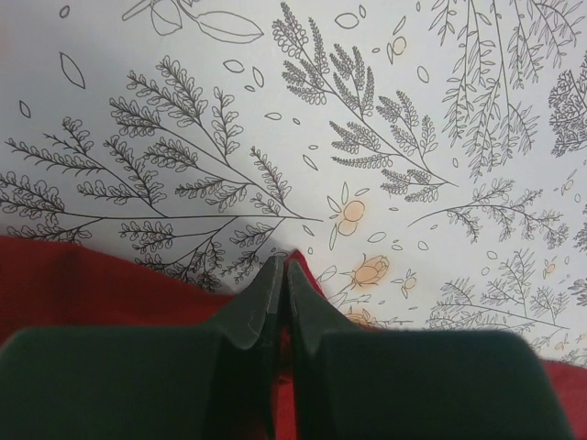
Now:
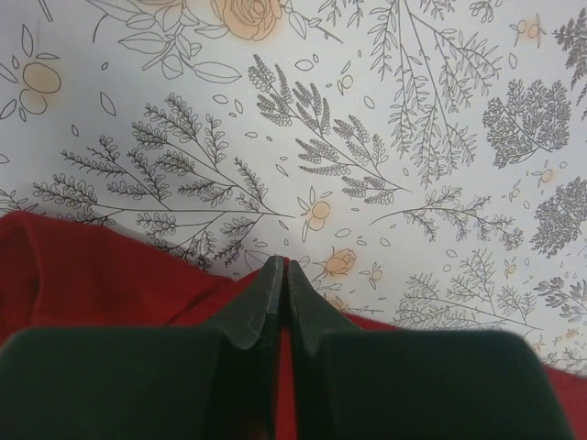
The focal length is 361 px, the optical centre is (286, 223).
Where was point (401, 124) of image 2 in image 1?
[457, 103]
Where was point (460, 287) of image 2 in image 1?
[496, 290]
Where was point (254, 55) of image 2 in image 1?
[282, 4]
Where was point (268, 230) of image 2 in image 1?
[289, 237]
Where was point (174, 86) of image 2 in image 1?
[169, 46]
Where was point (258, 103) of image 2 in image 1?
[284, 72]
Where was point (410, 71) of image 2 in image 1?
[476, 33]
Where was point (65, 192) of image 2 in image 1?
[17, 196]
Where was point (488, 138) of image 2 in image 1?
[551, 121]
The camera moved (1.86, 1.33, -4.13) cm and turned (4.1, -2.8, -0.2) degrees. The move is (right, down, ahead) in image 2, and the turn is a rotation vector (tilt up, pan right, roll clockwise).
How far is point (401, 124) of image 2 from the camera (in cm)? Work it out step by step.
Match in image 1: (457, 103)
Lens distortion: small
With the camera's turn undone = (457, 103) rotated by (-4.1, 2.8, 0.2) degrees = (476, 129)
Parallax in x = 476 - 401 = 75 px
Pixels from centre = 476 - 286 = 190 px
Depth = (focal length · move right - pixels from centre · move ahead) / parallax = (361 · 1.86 - 190 · (-4.13)) / 75 = (671.46 - (-784.7)) / 75 = 1456.16 / 75 = 19.4 cm
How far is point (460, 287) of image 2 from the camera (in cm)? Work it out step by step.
Match in image 1: (496, 290)
Lens distortion: small
With the camera's turn undone = (496, 290) rotated by (-4.1, 2.8, 0.2) degrees = (524, 320)
Parallax in x = 524 - 460 = 64 px
Pixels from centre = 524 - 286 = 238 px
Depth = (focal length · move right - pixels from centre · move ahead) / parallax = (361 · 1.86 - 238 · (-4.13)) / 64 = (671.46 - (-982.94)) / 64 = 1654.4 / 64 = 25.9 cm
